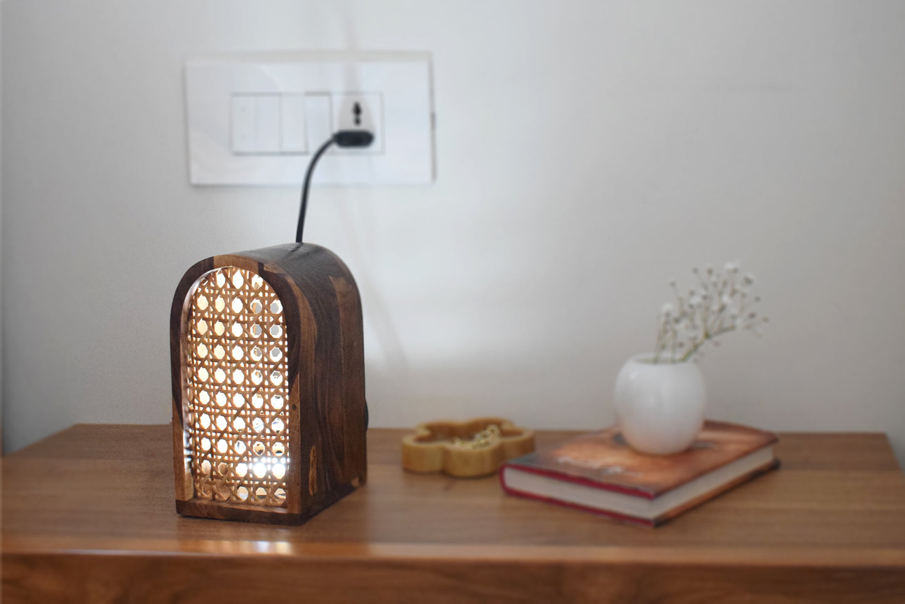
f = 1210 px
Which one's nearer, the wooden flower-shaped tray or the wooden lamp seen at (268, 382)? the wooden lamp
Which one's nearer, the white switch plate or the book with red page edge seen at (646, 473)? the book with red page edge
Which one's nearer, the spot at pixel (682, 286) or the spot at pixel (212, 236)? the spot at pixel (212, 236)
How far back from the lens is the spot at pixel (756, 86)? (Unit: cm) 101.0 cm
In this photo, does the spot at pixel (428, 131) lie less than 50 cm from the point the shot was taken from? Answer yes or no. no
Distance from the book with red page edge seen at (646, 473) to the wooden flower-shaped tray seen at (465, 447)? (Unit: cm) 16.1 cm
